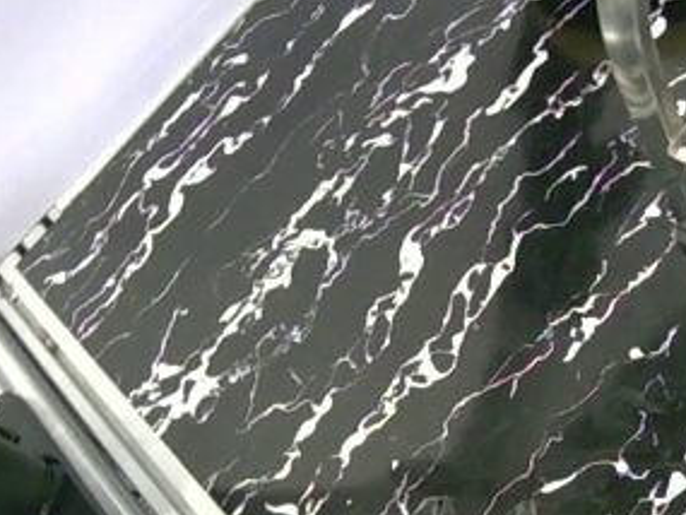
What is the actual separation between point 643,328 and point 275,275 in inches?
9.75

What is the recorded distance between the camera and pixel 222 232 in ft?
2.149

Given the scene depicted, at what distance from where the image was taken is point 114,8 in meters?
0.833

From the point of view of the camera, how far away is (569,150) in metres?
0.527

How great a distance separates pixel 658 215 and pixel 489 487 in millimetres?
163

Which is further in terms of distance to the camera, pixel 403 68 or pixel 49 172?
pixel 49 172

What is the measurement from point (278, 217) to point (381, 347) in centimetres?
14.7

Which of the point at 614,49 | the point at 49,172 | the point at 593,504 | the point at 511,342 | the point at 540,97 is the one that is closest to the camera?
the point at 614,49

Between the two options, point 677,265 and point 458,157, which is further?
point 458,157

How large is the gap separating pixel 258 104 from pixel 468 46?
168 millimetres

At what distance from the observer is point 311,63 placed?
707mm

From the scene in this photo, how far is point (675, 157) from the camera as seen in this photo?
389 millimetres

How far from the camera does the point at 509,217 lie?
1.717 ft

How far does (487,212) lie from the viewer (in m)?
0.533

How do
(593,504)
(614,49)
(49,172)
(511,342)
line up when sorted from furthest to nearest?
(49,172)
(511,342)
(593,504)
(614,49)

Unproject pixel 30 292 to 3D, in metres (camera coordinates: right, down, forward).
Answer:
(-0.227, 0.028, 0.739)

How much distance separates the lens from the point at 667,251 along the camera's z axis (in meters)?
0.453

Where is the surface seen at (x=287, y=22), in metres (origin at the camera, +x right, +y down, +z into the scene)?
(-0.038, -0.173, 0.754)

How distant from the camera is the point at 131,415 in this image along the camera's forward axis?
60.3cm

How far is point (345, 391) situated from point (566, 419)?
13.5cm

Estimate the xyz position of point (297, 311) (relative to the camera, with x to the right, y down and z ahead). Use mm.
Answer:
(-26, 33, 572)

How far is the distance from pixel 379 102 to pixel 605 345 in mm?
264

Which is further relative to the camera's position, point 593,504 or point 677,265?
point 677,265
